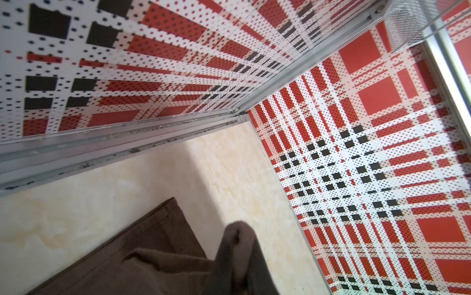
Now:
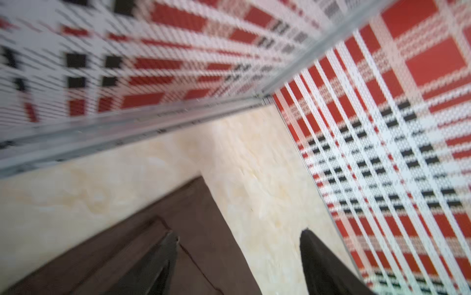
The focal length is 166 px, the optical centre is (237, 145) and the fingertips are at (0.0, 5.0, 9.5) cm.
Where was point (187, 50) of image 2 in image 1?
[165, 74]
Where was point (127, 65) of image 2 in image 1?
[99, 86]
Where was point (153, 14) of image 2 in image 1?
[131, 44]
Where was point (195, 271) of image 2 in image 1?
out of view
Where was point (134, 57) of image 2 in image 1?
[107, 79]
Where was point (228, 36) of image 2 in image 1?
[207, 63]
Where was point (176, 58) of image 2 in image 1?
[153, 81]
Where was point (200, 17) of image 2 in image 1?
[180, 48]
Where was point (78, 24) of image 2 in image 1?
[46, 52]
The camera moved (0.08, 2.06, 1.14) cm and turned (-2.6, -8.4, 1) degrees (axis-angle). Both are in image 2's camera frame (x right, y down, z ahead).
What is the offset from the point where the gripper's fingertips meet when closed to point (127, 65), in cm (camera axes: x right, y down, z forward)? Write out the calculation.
Same point in image 1: (99, 86)
Lens distortion: small
Corrected for the turn = (99, 86) rotated by (2.6, 8.4, -1) degrees = (133, 86)
Shift in y = 86 - 65 = 21 px
Pixels from centre = 86 - 145 = -59 px
Depth = (focal length * move down - pixels from centre * move ahead) / shift = (166 * 2.06 - (-59) * 1.14) / 21 = (341.96 - (-67.26)) / 21 = 409.22 / 21 = 19.5 cm
Right of the camera ≈ -13.0 cm
Down from the camera ≈ -8.8 cm
From the fingertips = (right, down, depth) - fingertips = (-13.0, -8.8, 19.5) - (0.0, 5.0, 9.5) = (-13.0, -13.8, 10.0) cm
Would closing now pinch that exact spot? no
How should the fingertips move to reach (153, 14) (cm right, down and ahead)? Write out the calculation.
Same point in image 1: (131, 44)
Lens distortion: small
Corrected for the turn = (131, 44) rotated by (2.6, 8.4, -1) degrees = (159, 43)
Shift in y = 43 - 14 = 29 px
Pixels from centre = 43 - 145 = -102 px
Depth = (focal length * move down - pixels from centre * move ahead) / shift = (166 * 2.06 - (-102) * 1.14) / 29 = (341.96 - (-116.28)) / 29 = 458.24 / 29 = 15.8 cm
Right of the camera ≈ -8.1 cm
Down from the camera ≈ -11.8 cm
From the fingertips = (right, down, depth) - fingertips = (-8.1, -11.8, 15.8) - (0.0, 5.0, 9.5) = (-8.1, -16.8, 6.3) cm
Would closing now pinch that exact spot? no
